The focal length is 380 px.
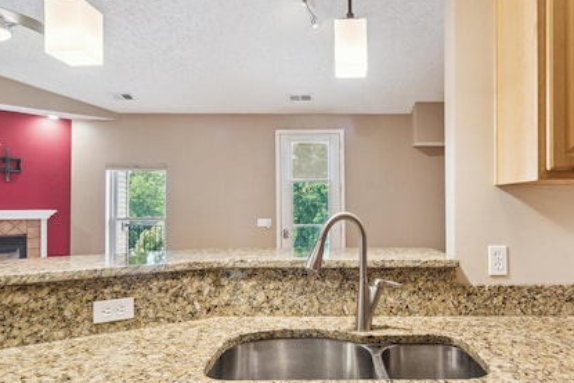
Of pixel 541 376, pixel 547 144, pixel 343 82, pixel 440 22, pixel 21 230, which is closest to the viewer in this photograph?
pixel 541 376

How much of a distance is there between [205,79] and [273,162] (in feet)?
4.97

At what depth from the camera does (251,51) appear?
12.4 feet

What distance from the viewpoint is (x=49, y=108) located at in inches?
200

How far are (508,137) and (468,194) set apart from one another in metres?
0.25

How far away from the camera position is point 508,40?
49.3 inches

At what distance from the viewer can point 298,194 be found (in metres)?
5.44

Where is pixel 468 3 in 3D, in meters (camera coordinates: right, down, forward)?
(0.69, -0.71, 1.38)

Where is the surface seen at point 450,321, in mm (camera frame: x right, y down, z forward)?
(585, 463, 1283)

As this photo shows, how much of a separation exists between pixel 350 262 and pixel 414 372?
419 millimetres

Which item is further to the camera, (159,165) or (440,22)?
(159,165)

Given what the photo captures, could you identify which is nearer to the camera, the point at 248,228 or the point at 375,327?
the point at 375,327

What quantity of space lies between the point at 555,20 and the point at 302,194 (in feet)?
14.7

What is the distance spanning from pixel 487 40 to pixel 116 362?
5.25 feet

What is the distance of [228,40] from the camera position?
3633 millimetres

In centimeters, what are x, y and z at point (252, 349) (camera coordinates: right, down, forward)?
(-11, 52, 128)

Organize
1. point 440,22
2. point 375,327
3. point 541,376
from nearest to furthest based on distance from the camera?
point 541,376 → point 375,327 → point 440,22

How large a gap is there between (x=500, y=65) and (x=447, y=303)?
2.94 feet

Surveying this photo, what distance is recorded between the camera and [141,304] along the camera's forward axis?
4.50ft

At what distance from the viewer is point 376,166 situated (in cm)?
529

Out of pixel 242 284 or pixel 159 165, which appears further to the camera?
pixel 159 165

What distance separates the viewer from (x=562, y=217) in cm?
131

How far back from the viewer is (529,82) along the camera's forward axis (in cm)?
110
